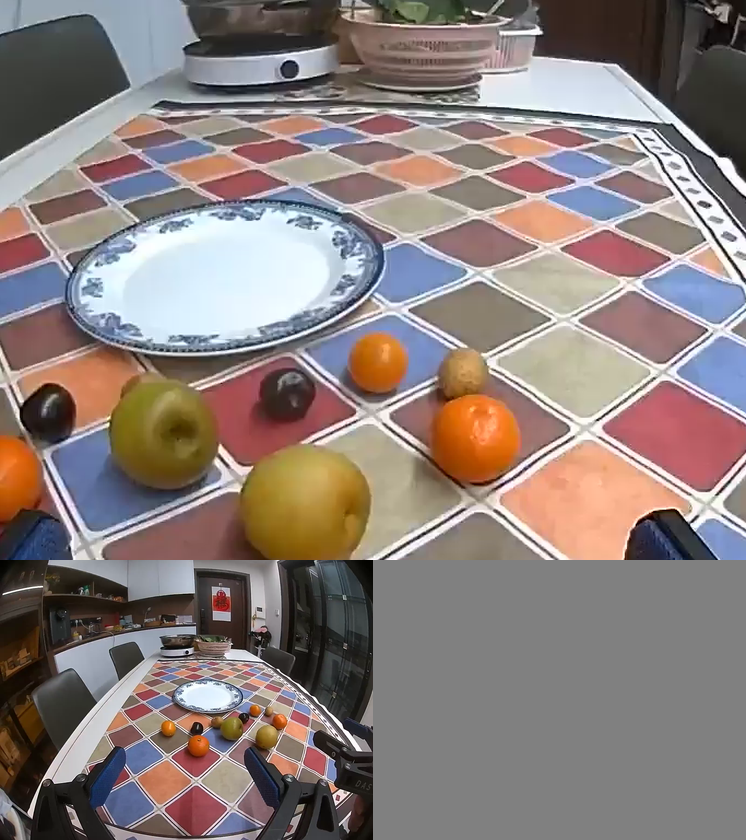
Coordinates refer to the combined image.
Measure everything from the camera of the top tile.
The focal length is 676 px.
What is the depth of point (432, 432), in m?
0.292
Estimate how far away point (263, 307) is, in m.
0.420
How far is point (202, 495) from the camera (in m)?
0.287
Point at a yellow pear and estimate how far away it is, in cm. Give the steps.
Position in the image: (303, 504)
Endpoints: (240, 494), (368, 521)
Size in the image = √((368 - 240)² + (521 - 494)²) = 131 px
Actual size ≈ 4.8 cm
Depth = focal length × actual size / size in the image = 676 × 4.8 / 131 = 24.8 cm
